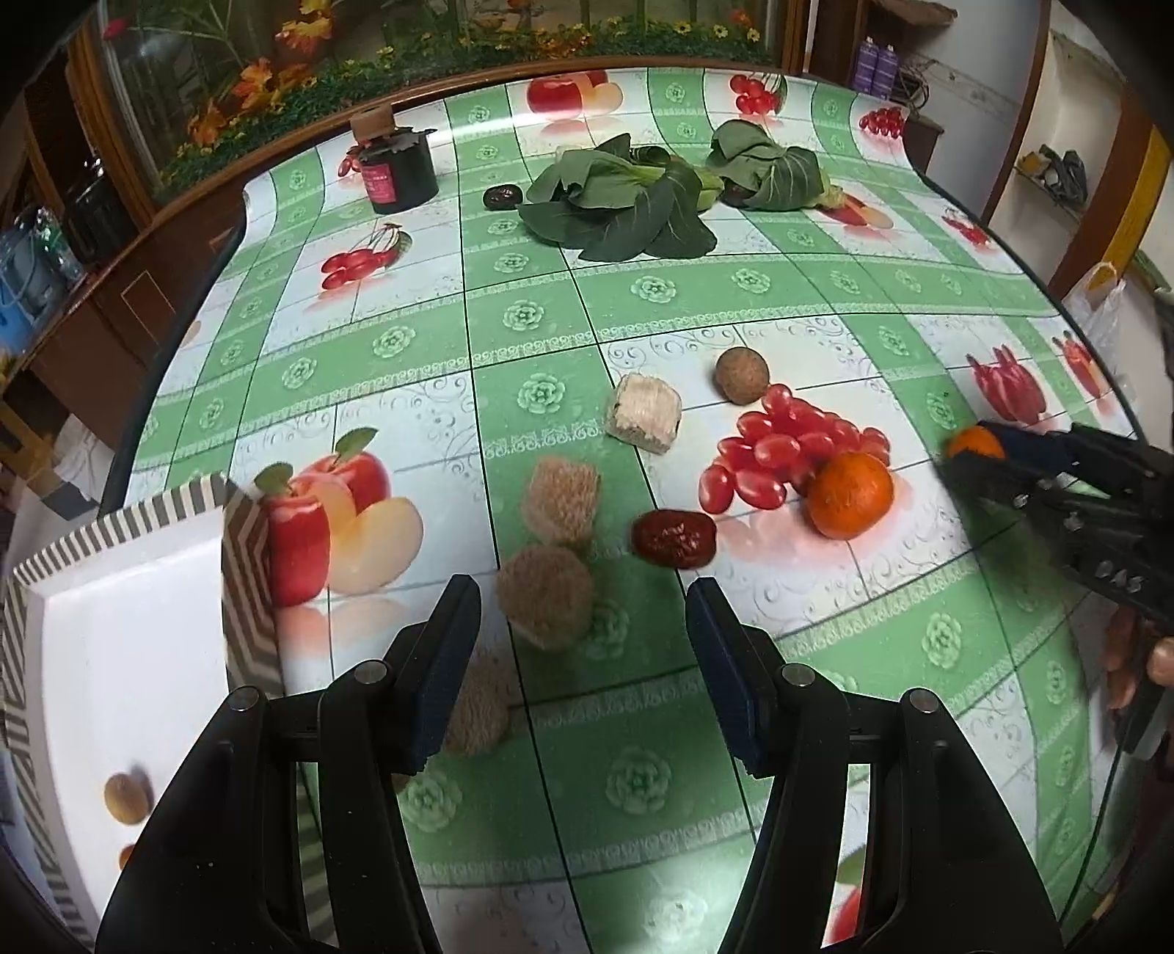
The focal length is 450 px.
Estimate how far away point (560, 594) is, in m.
0.129
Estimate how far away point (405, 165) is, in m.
0.261
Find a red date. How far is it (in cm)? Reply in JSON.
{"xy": [673, 538], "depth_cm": 13.9}
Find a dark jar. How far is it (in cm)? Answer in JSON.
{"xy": [393, 173], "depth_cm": 26.1}
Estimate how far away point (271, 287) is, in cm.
25.8
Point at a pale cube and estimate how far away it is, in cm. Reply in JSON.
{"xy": [646, 412], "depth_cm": 15.4}
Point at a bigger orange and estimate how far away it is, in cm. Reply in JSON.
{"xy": [852, 494], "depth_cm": 12.9}
